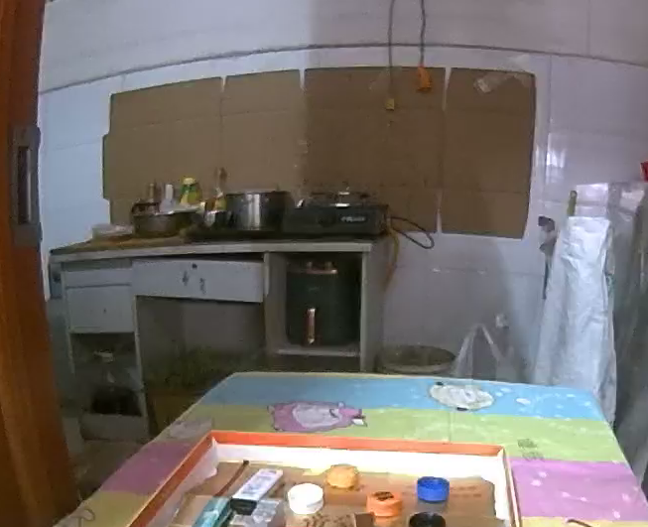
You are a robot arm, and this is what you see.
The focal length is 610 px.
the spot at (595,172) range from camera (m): 2.19
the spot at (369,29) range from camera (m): 2.35
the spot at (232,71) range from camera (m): 2.49
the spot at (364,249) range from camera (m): 1.88
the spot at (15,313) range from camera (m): 0.47
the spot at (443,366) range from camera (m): 2.10
